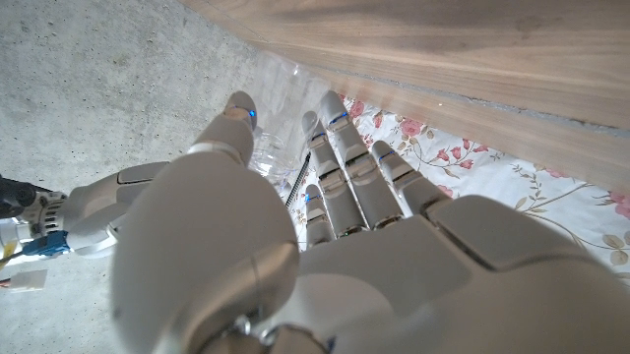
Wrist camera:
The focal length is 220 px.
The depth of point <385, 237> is 7 centimetres.
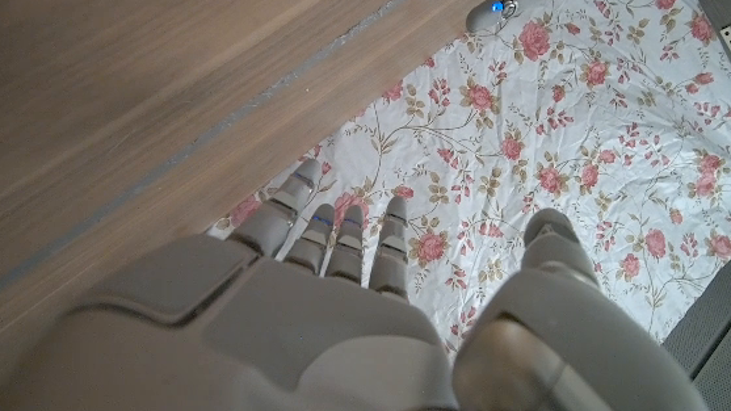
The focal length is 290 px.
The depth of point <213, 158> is 35 centimetres.
